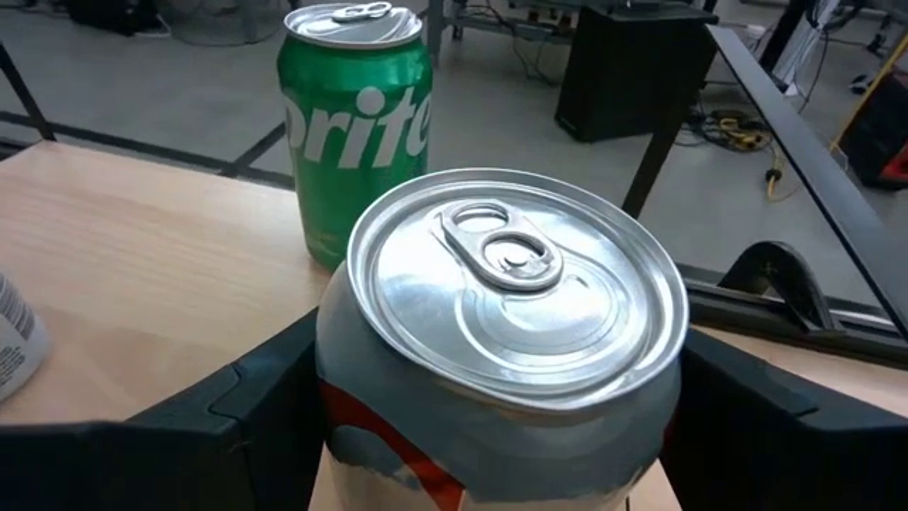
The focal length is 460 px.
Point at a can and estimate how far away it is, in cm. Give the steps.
Pixel: (502, 327)
Endpoints: (317, 339), (681, 339)
Size in the image = 681 - 317 = 364 px
Actual size ≈ 6.0 cm
Distance = focal length · actual size / size in the image = 460 · 6.0 / 364 = 7.6 cm
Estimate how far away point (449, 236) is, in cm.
8.1
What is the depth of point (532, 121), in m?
2.299
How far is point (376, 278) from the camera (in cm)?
7.6
